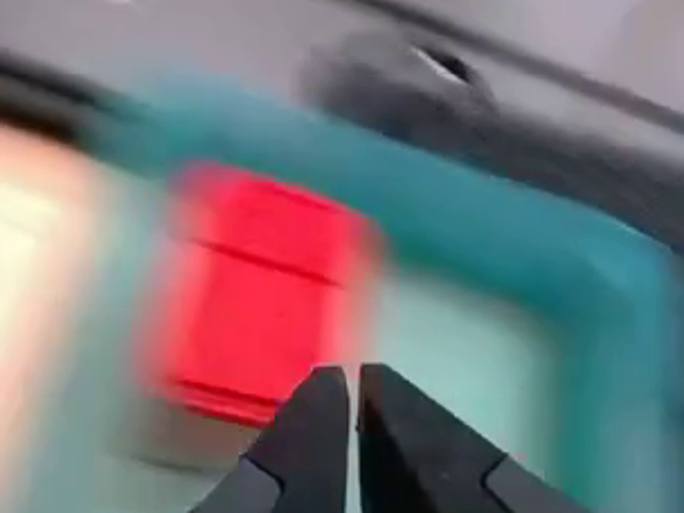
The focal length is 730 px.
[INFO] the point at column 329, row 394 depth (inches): 4
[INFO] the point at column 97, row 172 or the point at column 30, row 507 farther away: point at column 97, row 172
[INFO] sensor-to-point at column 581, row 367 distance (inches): 11
